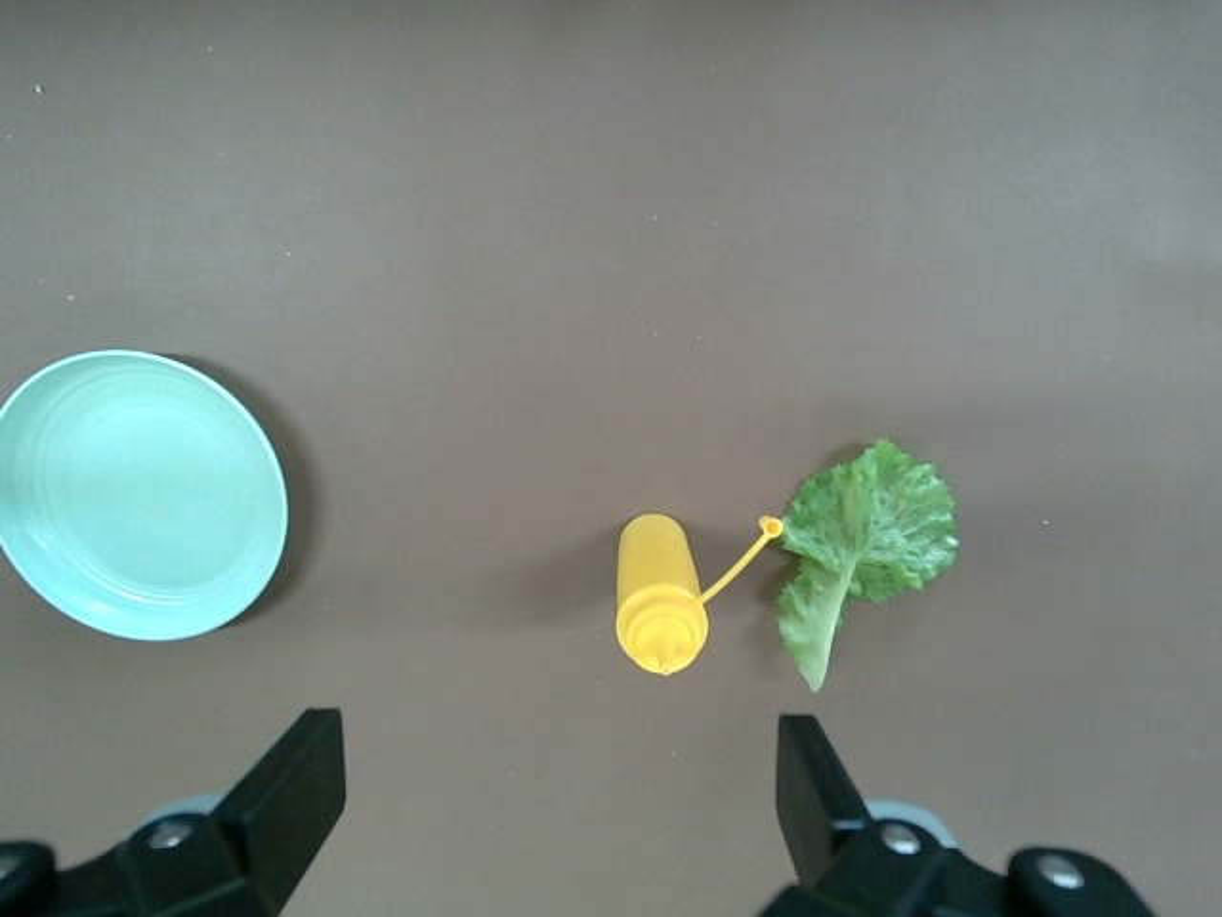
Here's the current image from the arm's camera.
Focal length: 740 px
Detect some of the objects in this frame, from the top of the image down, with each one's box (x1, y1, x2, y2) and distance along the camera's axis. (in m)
1. light blue plate: [0, 352, 288, 640]; 0.506 m
2. green lettuce leaf: [779, 439, 959, 692]; 0.497 m
3. yellow squeeze bottle: [617, 514, 783, 674]; 0.369 m

